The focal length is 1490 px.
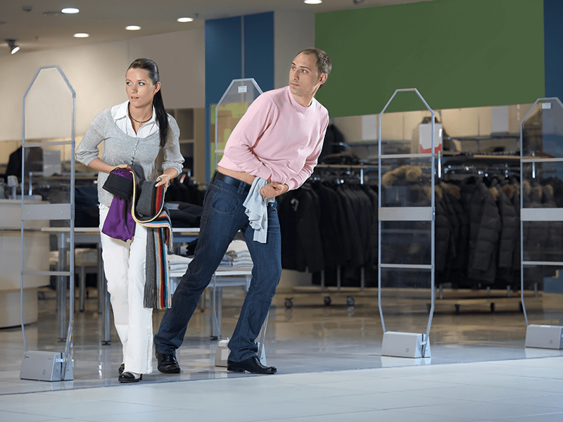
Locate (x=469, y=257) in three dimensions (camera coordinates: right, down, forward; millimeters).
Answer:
(1630, 399, 12881)

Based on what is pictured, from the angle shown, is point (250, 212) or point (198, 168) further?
point (198, 168)

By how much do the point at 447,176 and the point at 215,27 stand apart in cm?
381

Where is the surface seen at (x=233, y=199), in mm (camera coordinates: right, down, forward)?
(-201, -49, 6304)

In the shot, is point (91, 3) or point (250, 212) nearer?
point (250, 212)

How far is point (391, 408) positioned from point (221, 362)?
2.03m

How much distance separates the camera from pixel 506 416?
187 inches

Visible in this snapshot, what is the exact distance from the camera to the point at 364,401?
5236 millimetres

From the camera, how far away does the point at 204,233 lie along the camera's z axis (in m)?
6.33

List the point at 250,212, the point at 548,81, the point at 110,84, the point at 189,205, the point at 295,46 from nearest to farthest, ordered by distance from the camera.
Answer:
1. the point at 250,212
2. the point at 189,205
3. the point at 548,81
4. the point at 295,46
5. the point at 110,84

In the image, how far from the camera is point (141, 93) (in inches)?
242

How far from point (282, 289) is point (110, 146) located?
9942 mm

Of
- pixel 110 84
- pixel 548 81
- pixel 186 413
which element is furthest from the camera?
pixel 110 84

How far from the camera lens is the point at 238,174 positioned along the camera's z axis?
248 inches

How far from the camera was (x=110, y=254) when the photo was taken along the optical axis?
6.08 metres

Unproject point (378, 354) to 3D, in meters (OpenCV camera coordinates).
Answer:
(0.52, 0.77, 7.97)

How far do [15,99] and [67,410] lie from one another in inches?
605

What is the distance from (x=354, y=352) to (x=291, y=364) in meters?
1.01

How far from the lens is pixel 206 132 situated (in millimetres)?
16461

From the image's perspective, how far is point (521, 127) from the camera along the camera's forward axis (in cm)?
946

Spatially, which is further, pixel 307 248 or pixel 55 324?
pixel 307 248

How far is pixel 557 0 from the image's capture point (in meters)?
12.7

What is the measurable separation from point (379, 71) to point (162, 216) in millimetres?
8479
